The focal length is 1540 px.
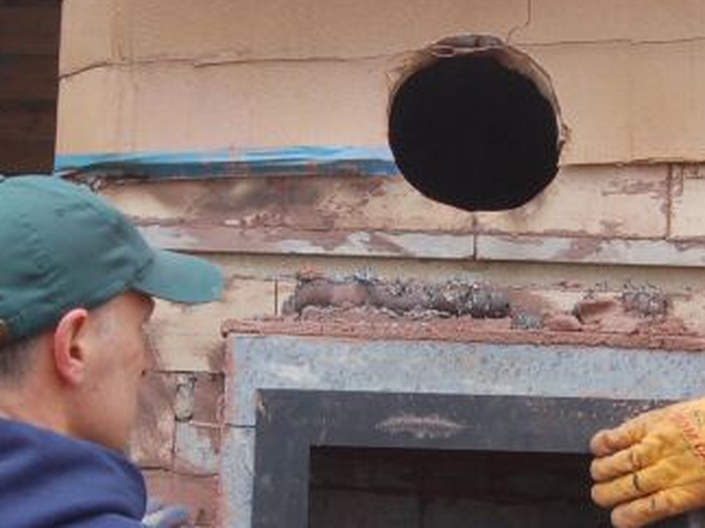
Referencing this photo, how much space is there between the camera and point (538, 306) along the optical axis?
307cm

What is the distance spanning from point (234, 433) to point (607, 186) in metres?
0.91

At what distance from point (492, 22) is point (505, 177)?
49.8 inches

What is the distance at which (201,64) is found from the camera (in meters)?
3.21

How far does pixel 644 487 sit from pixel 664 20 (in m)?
1.01

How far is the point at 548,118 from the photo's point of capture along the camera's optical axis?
404 cm

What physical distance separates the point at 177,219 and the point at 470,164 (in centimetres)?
147

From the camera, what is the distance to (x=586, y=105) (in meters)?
3.14

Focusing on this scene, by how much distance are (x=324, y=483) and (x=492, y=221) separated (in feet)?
2.34

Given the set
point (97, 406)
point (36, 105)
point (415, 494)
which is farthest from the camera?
point (36, 105)

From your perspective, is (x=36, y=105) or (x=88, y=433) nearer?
(x=88, y=433)

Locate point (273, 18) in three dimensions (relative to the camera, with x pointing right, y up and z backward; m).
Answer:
(-0.16, 0.51, -3.22)

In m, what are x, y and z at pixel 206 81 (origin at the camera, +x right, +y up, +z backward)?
(-0.30, 0.37, -3.20)

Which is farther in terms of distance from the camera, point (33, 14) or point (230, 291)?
point (33, 14)

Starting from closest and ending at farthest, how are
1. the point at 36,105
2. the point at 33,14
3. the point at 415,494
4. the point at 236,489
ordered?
the point at 236,489
the point at 415,494
the point at 33,14
the point at 36,105

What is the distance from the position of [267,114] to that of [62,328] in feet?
5.67

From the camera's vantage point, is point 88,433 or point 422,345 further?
point 422,345

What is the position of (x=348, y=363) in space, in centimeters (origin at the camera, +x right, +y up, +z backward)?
(-1, -19, -291)

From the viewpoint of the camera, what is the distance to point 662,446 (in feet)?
8.94

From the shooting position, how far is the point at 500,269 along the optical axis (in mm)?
3102

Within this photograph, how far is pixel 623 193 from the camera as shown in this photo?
3.12m

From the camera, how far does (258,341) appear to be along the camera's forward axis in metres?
2.92

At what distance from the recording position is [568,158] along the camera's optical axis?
313cm
